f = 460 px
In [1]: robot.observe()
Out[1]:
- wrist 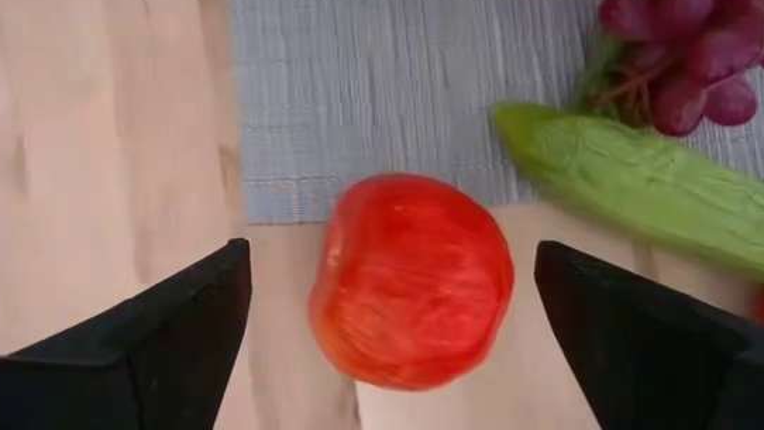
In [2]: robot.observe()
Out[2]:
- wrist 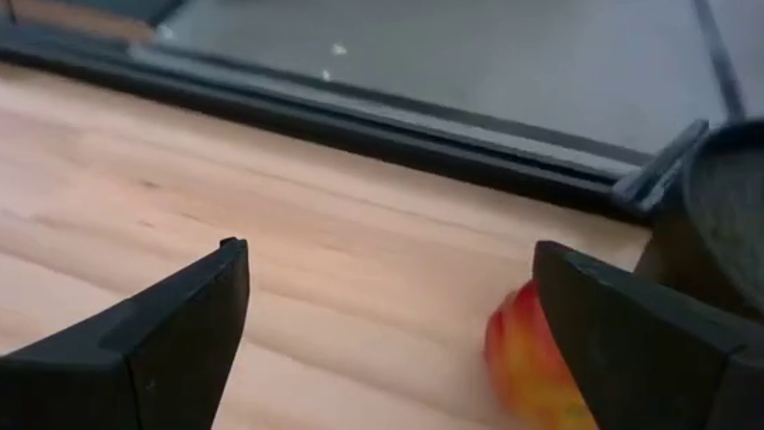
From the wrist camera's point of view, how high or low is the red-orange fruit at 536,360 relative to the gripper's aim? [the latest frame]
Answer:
Down by 3.0 in.
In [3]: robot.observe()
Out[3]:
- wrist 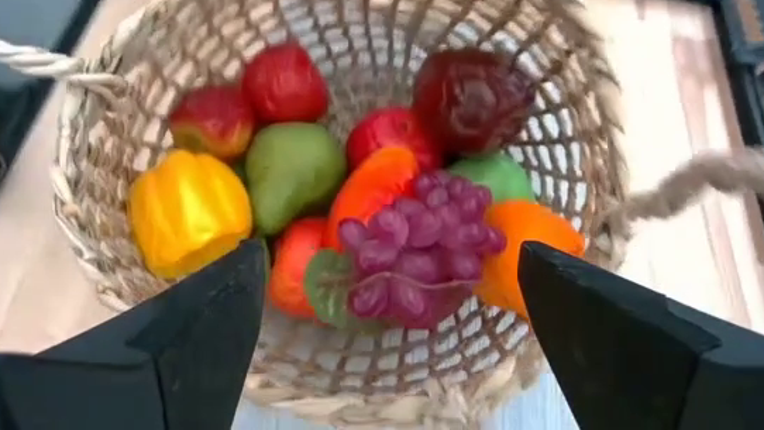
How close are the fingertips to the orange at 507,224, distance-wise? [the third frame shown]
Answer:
7.6 in.
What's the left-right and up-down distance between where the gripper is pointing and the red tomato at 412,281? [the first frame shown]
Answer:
Right by 0.2 in / down by 0.8 in.
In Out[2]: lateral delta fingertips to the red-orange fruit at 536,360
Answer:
Right by 2.4 in.
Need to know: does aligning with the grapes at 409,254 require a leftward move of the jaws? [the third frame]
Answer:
No.
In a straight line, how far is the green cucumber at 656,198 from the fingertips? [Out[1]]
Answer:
4.4 in.
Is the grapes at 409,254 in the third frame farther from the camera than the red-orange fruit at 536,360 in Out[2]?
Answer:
Yes.
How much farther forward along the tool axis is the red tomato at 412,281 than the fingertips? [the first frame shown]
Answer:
0.8 in.
